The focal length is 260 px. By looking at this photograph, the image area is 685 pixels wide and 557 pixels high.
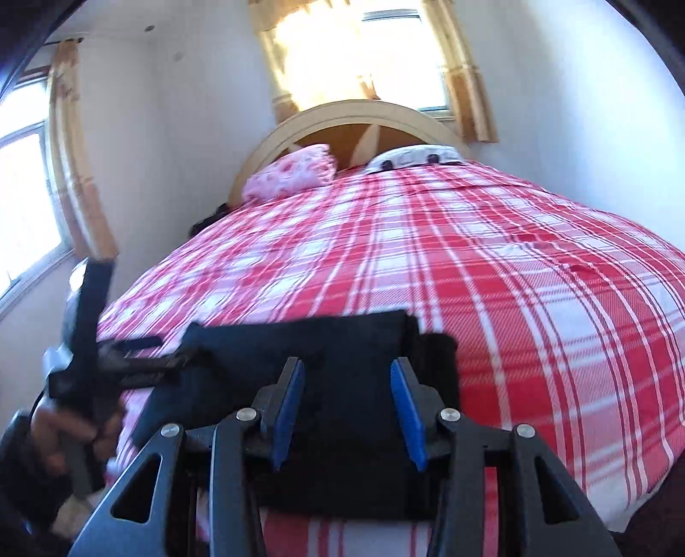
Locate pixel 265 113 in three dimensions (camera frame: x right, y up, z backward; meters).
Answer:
(-0.616, 1.397, -1.613)

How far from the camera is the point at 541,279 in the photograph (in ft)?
0.74

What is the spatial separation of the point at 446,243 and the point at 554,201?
478 millimetres

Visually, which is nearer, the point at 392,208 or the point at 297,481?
the point at 297,481

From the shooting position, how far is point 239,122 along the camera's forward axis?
1.66 m

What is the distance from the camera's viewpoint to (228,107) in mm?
1591

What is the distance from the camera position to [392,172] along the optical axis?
127.3 centimetres

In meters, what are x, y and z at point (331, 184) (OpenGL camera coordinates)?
(-0.078, 0.612, -1.370)

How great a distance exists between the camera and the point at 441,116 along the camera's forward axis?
150.2cm

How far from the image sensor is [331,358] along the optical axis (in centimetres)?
17.7

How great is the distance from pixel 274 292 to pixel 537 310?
344mm

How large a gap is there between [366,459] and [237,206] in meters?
2.17

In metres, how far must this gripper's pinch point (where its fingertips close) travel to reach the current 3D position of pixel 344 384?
0.04

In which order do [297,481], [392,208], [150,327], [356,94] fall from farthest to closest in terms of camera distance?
[356,94]
[392,208]
[150,327]
[297,481]

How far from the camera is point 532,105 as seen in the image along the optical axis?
1227mm

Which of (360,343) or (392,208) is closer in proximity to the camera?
(360,343)

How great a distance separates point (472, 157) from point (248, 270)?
5.951 feet

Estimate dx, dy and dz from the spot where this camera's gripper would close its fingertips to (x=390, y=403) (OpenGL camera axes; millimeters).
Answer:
(25, -25, -11)

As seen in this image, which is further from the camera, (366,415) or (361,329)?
(361,329)

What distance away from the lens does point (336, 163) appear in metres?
1.74

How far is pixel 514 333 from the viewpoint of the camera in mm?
186

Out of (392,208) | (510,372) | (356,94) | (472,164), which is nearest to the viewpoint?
(510,372)

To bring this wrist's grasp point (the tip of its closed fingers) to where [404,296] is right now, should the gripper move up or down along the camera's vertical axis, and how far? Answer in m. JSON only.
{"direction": "up", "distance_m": 0.035}

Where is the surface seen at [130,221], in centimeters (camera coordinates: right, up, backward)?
(-157.5, 53.7, -140.5)

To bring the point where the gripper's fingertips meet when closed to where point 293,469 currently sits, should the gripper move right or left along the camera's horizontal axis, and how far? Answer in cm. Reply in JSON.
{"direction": "left", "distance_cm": 3.3}

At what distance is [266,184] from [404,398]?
1525 millimetres

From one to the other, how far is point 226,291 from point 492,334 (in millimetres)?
452
